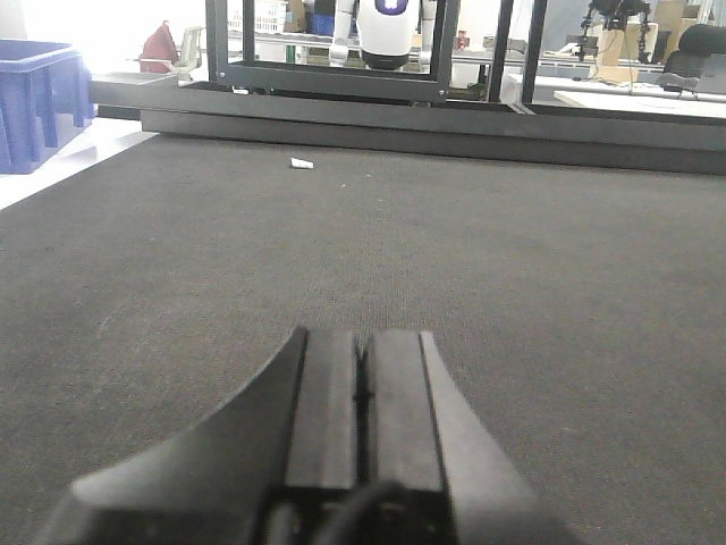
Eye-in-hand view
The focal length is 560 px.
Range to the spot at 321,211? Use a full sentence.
Along the camera's viewing axis, the spot at 321,211 is 66.6 cm out.
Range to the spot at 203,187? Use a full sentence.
Along the camera's viewing axis, the spot at 203,187 is 72.2 cm out.
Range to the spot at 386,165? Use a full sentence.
Along the camera's viewing axis, the spot at 386,165 is 89.2 cm out.
